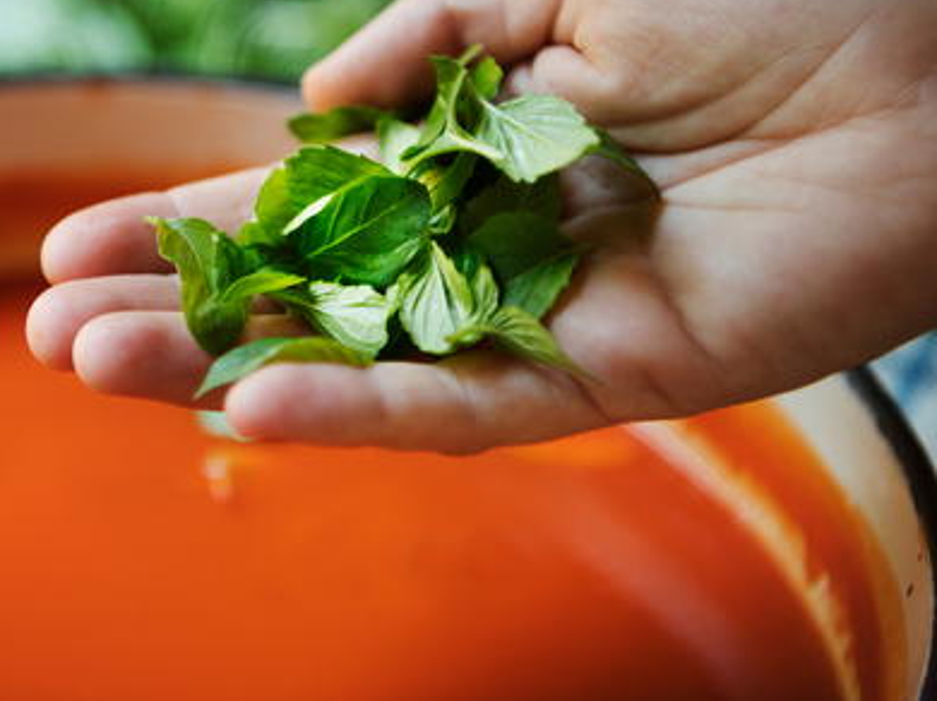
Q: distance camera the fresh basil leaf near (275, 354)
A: 45.7 cm
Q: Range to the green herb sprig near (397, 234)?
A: 49.2 cm
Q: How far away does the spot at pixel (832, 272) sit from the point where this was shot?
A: 48.0 cm
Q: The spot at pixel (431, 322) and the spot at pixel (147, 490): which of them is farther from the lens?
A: The spot at pixel (147, 490)
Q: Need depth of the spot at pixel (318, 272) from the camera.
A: 49.9 cm
